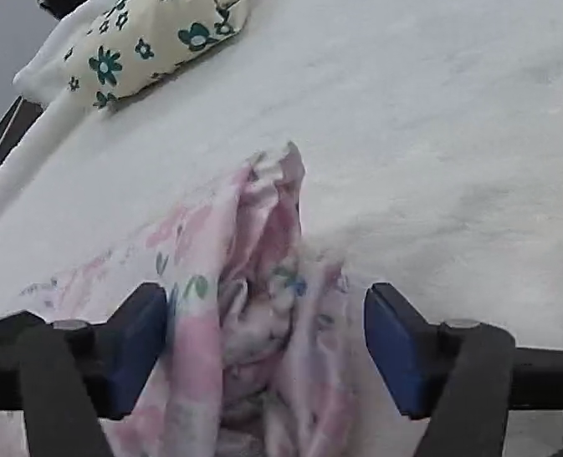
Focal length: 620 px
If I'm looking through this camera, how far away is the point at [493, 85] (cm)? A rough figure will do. 20
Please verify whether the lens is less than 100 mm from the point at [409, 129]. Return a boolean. false
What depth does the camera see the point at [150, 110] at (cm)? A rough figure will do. 43
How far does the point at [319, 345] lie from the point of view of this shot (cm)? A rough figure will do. 14
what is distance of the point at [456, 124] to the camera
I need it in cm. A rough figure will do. 21
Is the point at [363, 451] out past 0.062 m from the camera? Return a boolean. true
